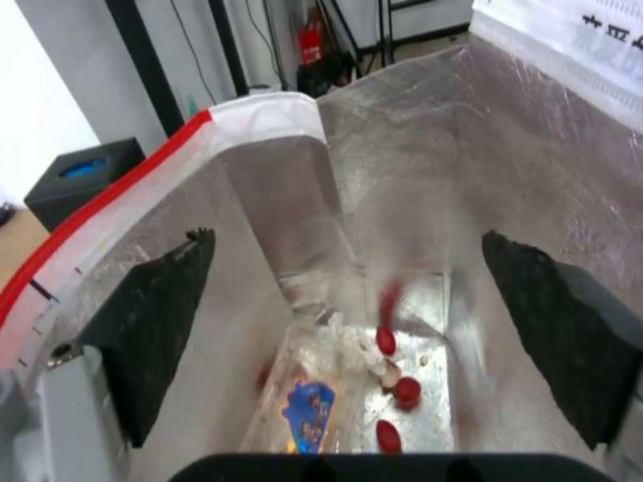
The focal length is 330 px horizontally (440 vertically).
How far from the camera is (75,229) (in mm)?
192

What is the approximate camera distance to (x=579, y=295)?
0.267ft

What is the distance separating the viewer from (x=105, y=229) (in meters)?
0.204

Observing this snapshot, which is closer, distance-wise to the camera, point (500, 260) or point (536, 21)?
point (500, 260)

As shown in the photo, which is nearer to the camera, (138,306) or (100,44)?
(138,306)

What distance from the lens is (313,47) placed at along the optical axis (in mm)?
2744

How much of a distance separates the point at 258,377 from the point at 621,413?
1.149ft

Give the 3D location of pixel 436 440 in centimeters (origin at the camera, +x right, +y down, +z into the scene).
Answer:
(12.1, 15.8, 34.4)

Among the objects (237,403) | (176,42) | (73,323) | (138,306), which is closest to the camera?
(138,306)

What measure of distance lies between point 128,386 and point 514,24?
191mm

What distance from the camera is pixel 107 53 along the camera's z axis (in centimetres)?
75.4

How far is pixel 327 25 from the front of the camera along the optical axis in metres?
2.812

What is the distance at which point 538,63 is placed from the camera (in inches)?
6.01

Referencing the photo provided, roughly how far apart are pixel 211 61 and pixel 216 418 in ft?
3.810

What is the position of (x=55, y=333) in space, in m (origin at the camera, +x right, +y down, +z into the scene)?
(-0.163, 0.042, 0.198)

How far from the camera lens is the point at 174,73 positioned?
39.18 inches

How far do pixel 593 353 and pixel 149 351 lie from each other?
0.106 metres

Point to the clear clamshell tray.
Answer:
(315,394)
